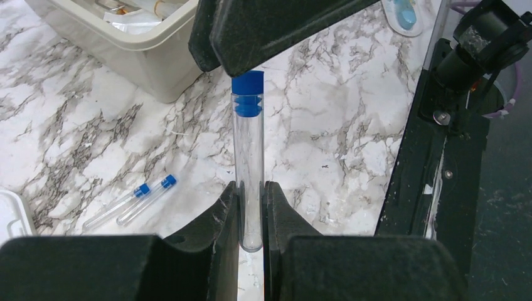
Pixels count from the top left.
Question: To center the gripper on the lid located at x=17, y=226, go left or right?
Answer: To reach the lid located at x=17, y=226, the hand has to go left.

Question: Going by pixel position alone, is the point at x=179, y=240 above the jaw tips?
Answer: No.

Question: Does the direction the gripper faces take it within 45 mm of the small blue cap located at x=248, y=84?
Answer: no

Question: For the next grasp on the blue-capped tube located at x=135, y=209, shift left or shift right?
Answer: To grasp the blue-capped tube located at x=135, y=209, the jaws have to slide left.

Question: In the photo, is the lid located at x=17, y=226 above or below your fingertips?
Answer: The lid located at x=17, y=226 appears below the fingertips in the photo.

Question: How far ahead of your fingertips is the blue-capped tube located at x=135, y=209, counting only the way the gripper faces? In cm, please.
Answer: The blue-capped tube located at x=135, y=209 lies ahead of the gripper tips, along the gripper axis, by 8.3 cm.

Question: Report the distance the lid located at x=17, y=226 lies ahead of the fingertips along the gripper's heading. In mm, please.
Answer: The along-axis distance from the fingertips to the lid located at x=17, y=226 works out to 54 mm.

